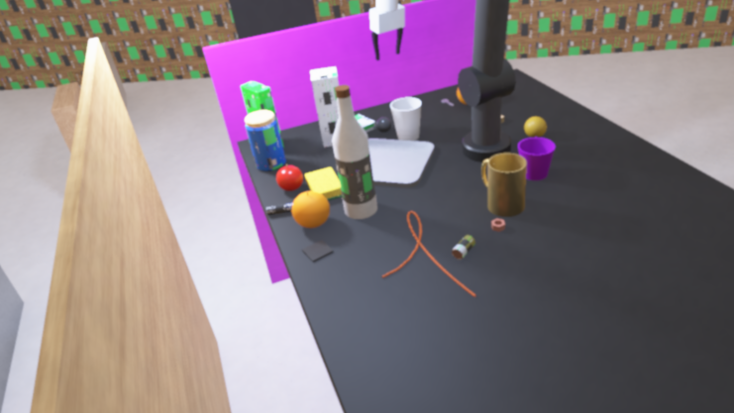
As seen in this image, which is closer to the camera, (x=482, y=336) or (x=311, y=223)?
(x=482, y=336)

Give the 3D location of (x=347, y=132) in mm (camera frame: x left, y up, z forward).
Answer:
(41, 154, 1172)

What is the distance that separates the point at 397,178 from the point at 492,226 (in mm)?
307

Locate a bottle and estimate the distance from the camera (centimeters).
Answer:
[353,159], 119.6 centimeters

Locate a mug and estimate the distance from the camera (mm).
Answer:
(505,183), 1173 mm

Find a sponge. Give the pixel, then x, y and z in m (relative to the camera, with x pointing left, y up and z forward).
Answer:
(324, 183), at (0.102, 0.055, 1.374)

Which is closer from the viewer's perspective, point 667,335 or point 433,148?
point 667,335

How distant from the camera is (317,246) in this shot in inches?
47.76

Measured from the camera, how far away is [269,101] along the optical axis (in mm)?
1524

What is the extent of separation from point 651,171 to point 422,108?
0.687 m

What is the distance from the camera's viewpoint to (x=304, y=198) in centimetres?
123.9

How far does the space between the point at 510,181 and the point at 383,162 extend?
40.0 centimetres

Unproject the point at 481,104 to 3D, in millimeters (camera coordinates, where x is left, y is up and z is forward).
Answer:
(-278, 247, 1354)

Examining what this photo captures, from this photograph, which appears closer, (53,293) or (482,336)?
(53,293)

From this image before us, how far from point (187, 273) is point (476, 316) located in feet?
3.556

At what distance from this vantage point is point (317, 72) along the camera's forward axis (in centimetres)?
151.1

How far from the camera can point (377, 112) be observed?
5.683ft

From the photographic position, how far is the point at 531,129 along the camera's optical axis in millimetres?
1456

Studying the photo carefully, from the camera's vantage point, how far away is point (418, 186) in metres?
1.363

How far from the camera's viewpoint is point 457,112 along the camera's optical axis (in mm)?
1669
